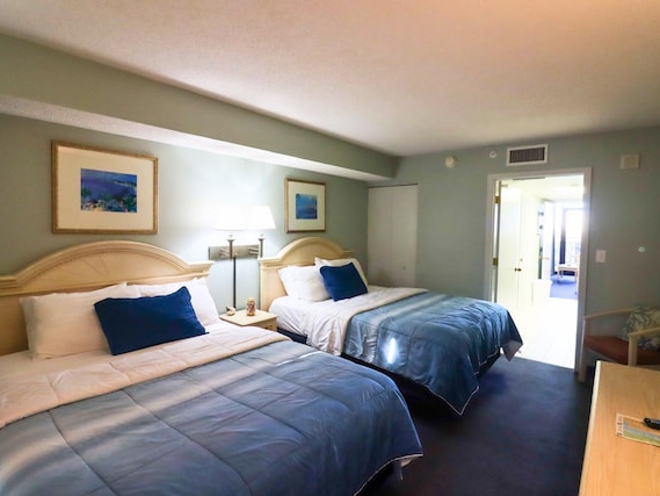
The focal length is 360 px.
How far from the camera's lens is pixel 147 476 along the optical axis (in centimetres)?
117

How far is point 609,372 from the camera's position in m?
1.58

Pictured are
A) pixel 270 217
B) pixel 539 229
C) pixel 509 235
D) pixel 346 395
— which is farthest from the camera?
pixel 539 229

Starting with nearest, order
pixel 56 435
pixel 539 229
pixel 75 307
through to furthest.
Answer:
pixel 56 435
pixel 75 307
pixel 539 229

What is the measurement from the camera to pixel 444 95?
8.50ft

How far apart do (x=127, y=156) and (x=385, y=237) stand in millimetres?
3435

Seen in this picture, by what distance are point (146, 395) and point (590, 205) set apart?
413 centimetres

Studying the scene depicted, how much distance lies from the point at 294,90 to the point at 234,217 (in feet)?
4.39

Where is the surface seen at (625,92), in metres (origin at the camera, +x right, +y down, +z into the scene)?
(2.05, -1.08, 2.47)

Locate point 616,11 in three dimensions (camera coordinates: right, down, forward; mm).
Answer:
(1252, -1034, 1560)

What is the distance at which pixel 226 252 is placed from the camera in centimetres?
353

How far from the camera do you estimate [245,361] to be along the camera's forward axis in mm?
2133

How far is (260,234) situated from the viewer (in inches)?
152

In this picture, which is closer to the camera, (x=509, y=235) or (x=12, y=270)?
(x=12, y=270)

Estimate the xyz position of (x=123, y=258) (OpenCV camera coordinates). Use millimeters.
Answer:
(-1579, 80, 2750)

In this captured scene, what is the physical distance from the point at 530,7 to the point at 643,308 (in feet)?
10.2

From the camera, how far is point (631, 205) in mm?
3408

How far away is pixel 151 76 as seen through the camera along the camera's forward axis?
2.31m

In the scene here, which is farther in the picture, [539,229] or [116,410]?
[539,229]

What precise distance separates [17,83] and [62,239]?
105cm

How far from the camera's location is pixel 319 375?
6.38 ft

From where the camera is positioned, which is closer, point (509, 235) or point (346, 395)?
point (346, 395)

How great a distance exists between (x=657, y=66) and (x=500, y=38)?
107 cm
